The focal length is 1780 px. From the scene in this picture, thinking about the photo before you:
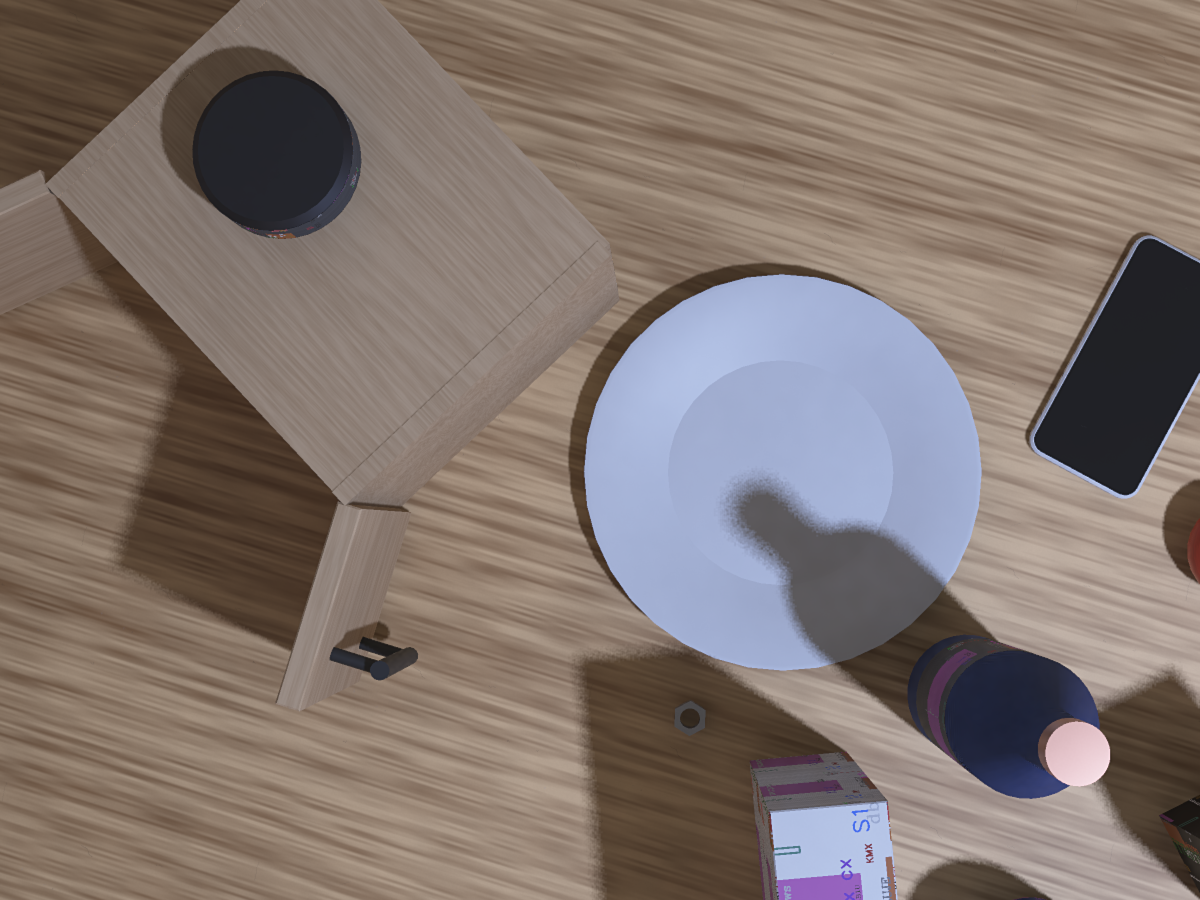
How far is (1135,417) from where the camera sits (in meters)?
1.128

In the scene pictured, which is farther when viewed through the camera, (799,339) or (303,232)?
(799,339)

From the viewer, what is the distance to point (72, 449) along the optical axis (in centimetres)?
115.9

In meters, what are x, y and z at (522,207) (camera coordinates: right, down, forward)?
(-0.042, -0.131, 0.961)

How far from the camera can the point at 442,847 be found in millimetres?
1139

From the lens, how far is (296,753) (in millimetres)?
1145

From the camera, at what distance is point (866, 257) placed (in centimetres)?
114.6

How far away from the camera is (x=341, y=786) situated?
1.143 m

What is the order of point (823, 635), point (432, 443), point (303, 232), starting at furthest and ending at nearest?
1. point (823, 635)
2. point (432, 443)
3. point (303, 232)

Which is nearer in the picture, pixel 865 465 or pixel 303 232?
pixel 303 232

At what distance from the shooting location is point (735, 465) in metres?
1.139

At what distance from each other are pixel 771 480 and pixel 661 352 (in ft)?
0.354

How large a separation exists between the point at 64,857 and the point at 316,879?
0.164 metres

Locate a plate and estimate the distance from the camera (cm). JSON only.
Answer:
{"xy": [782, 472], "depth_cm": 113.8}

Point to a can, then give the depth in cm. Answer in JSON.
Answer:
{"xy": [276, 154], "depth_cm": 93.2}

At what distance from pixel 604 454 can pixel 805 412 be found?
13.2 cm

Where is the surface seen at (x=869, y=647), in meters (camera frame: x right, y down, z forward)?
(0.169, 0.124, 1.114)

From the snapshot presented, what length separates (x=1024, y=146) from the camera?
114.6 centimetres

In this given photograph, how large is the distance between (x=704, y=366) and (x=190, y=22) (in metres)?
0.406
